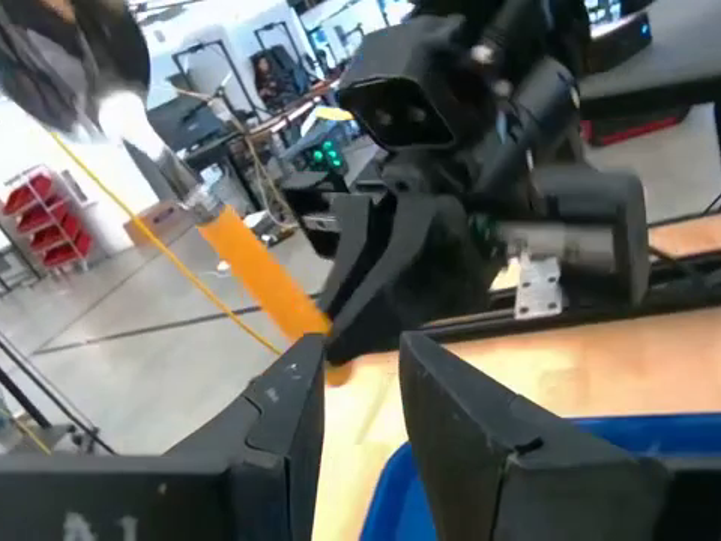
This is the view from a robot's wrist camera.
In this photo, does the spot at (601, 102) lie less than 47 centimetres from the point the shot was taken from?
no

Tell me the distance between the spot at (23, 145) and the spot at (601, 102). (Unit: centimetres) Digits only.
616.8

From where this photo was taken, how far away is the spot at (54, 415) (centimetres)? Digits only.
283.3

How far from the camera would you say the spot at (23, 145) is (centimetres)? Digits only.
513.2

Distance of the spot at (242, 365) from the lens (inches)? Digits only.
104.9

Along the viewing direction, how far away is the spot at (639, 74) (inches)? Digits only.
28.0

